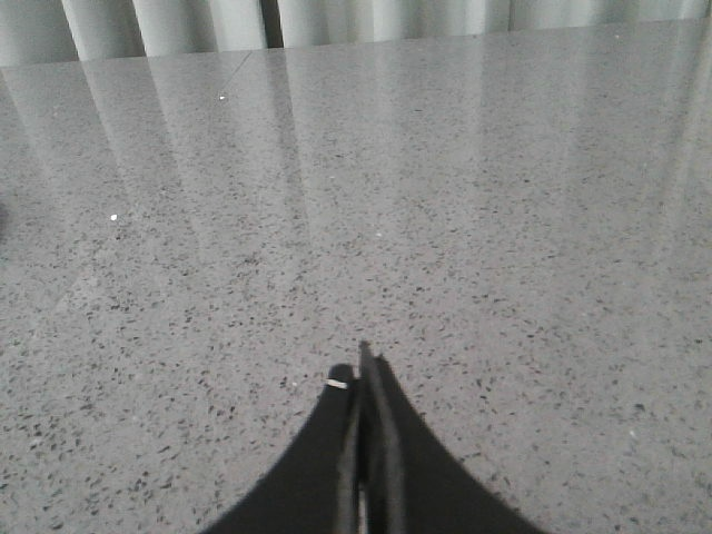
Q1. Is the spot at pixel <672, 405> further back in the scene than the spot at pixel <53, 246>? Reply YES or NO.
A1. NO

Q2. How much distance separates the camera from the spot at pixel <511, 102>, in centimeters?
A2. 44.6 centimeters

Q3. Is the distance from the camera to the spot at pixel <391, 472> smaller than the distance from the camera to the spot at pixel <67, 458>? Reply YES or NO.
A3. YES

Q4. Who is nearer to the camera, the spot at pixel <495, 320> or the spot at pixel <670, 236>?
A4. The spot at pixel <495, 320>

